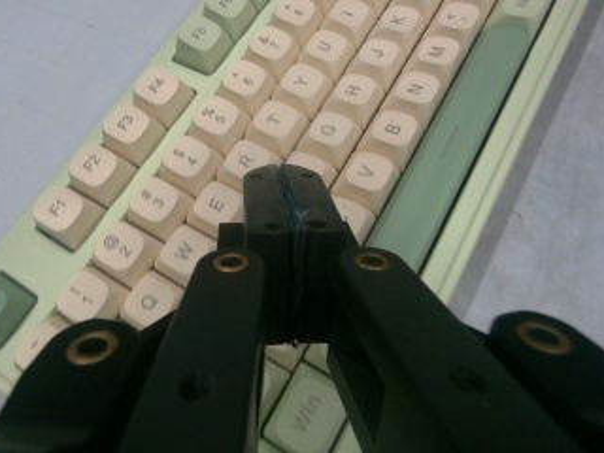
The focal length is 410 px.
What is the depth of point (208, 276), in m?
0.07
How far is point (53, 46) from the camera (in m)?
0.23
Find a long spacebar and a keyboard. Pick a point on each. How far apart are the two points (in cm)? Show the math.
Long spacebar: pixel (410, 221), depth: about 12.6 cm
Keyboard: pixel (378, 91), depth: about 14.7 cm
Offset across the image: about 4.7 cm
Depth offset = 14.7 - 12.6 = 2.1 cm
Distance = sqrt(offset across the image^2 + depth offset^2) = sqrt(4.7^2 + 2.1^2) = 5.1 cm
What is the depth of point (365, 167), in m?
0.13
